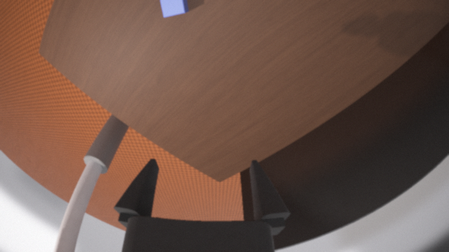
Left or right: where is the spot at <243, 19> relative to the jaws?
a: left
b: right
b

Sideways move to line up with the cube seen at <174, 7>, please.
a: right by 5.1 centimeters
b: left by 5.1 centimeters
b

The spot at <280, 22> on the left side of the tool?
a: No
b: Yes
a

What is the depth gap between the gripper fingertips and the cube seen at <174, 7>, along the approach direction only?
a: 12.7 centimeters
b: 19.2 centimeters
b

Is the gripper to the left of the spot at <336, 20> in the image?
a: Yes
b: No
a

